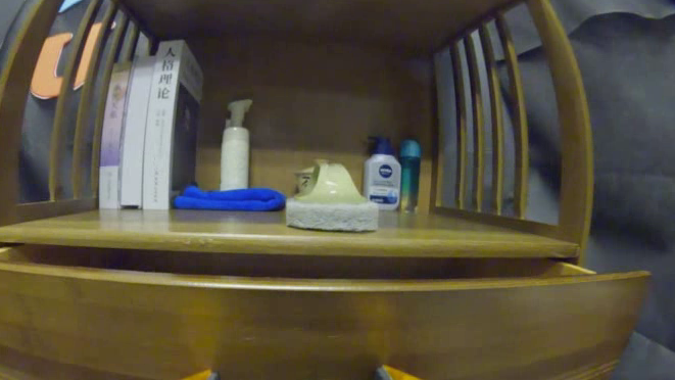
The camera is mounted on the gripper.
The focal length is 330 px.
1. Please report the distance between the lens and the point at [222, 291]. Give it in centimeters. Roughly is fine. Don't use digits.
thirteen centimetres
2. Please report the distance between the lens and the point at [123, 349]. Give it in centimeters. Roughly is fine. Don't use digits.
twelve centimetres
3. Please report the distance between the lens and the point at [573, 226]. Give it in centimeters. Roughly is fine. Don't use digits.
twenty-six centimetres
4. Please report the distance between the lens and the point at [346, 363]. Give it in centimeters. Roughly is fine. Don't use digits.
fourteen centimetres
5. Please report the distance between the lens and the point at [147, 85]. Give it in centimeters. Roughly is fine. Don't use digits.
thirty-six centimetres
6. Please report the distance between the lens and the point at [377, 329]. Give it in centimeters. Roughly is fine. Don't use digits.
fourteen centimetres
